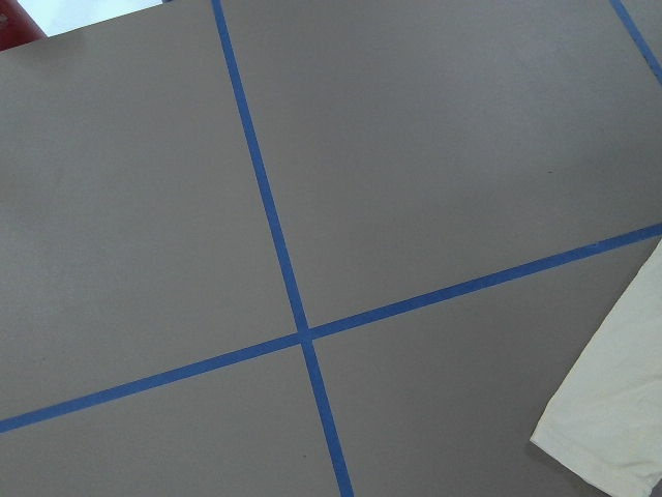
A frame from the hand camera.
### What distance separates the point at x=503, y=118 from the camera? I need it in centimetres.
46.4cm

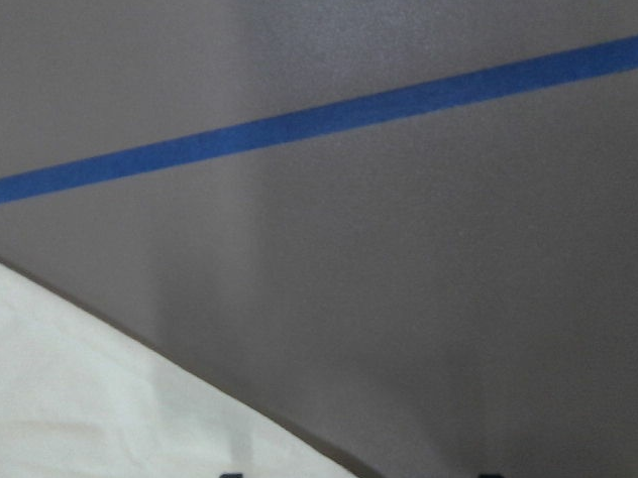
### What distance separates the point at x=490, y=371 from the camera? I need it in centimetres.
15.2cm

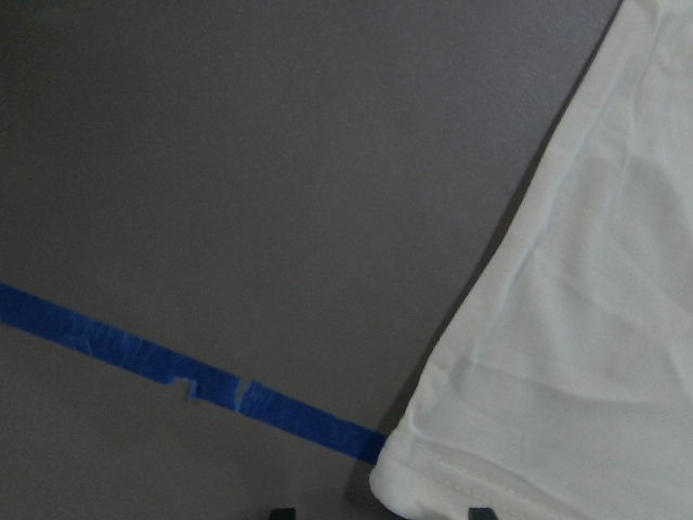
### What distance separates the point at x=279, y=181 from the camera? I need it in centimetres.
15.3cm

